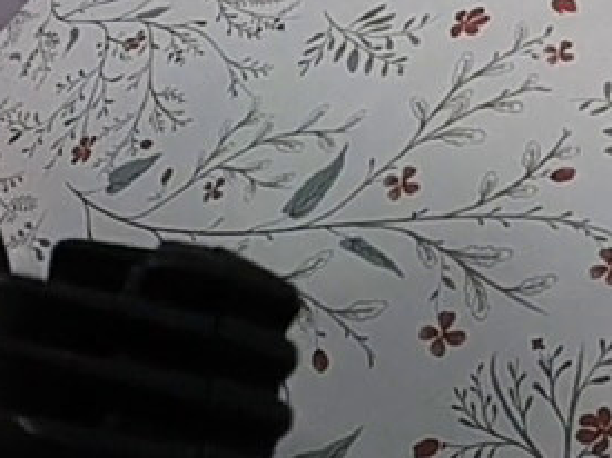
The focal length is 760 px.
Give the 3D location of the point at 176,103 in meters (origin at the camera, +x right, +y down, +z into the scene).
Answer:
(-0.063, -0.061, 0.365)

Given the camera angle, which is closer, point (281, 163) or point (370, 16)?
point (281, 163)

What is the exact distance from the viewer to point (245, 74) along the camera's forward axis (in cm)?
34.7

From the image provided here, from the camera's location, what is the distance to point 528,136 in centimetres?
24.9

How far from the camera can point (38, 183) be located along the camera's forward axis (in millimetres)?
395

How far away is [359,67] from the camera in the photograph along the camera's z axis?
1.022ft

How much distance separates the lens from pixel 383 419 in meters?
0.221

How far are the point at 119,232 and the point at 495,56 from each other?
0.178 m

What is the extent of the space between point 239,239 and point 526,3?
14.6 centimetres

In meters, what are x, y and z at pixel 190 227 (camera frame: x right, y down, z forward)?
(-0.048, -0.001, 0.310)

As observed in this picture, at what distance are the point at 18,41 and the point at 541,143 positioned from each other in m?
0.414

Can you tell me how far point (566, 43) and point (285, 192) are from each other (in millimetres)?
120

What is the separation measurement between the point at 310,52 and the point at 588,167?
14.7 centimetres

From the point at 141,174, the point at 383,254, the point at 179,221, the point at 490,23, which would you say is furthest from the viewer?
the point at 141,174

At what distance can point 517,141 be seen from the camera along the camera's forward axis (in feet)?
0.822

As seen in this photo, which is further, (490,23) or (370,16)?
(370,16)

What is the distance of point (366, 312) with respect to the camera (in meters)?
0.244

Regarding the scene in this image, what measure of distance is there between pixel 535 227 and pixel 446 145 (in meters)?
0.051

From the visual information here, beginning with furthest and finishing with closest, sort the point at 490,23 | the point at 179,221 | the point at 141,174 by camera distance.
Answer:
the point at 141,174 > the point at 179,221 > the point at 490,23

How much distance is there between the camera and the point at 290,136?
0.308 m

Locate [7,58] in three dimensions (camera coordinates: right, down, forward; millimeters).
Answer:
(-216, -122, 511)

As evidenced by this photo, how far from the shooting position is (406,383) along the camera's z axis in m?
0.223
